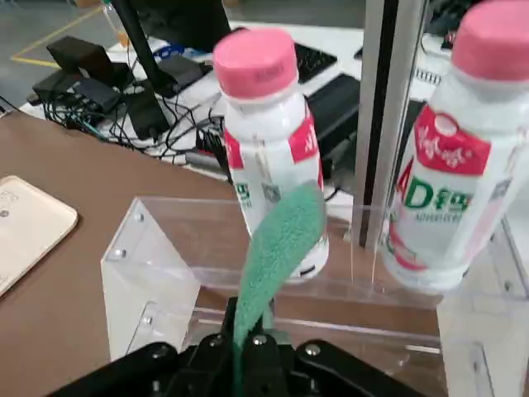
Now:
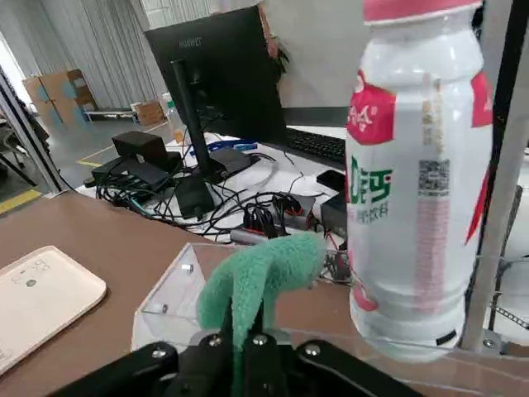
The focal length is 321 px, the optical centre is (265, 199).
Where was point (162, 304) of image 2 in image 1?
[121, 250]
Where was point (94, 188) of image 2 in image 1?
[41, 108]
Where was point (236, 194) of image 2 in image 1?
[190, 111]
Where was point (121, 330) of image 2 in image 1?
[97, 250]
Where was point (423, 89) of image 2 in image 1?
[254, 144]
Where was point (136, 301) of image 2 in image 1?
[107, 224]
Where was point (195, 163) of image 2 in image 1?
[144, 76]
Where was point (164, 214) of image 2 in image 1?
[119, 136]
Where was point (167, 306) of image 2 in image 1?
[126, 251]
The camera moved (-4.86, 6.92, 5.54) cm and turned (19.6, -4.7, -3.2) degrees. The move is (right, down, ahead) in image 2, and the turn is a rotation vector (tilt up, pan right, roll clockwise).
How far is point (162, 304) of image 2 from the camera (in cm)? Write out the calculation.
In image 1: (121, 250)
Lens distortion: small
With the camera's turn undone = (121, 250) rotated by (-19.6, 4.7, 3.2) degrees = (131, 361)
Shift in y = 361 - 304 = 57 px
Pixels from centre = 361 - 199 = 162 px
Depth = (focal length × move down - pixels from centre × move ahead) / shift = (321 × 6.92 - 162 × 5.54) / 57 = (2221.32 - 897.48) / 57 = 1323.84 / 57 = 23.2 cm
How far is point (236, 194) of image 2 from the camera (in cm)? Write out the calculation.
In image 1: (190, 111)
Lens distortion: small
With the camera's turn undone = (190, 111) rotated by (-19.6, 4.7, 3.2) degrees = (221, 220)
Shift in y = 220 - 194 = 26 px
Pixels from centre = 220 - 199 = 21 px
Depth = (focal length × move down - pixels from centre × move ahead) / shift = (321 × 6.92 - 21 × 5.54) / 26 = (2221.32 - 116.34) / 26 = 2104.98 / 26 = 81.0 cm
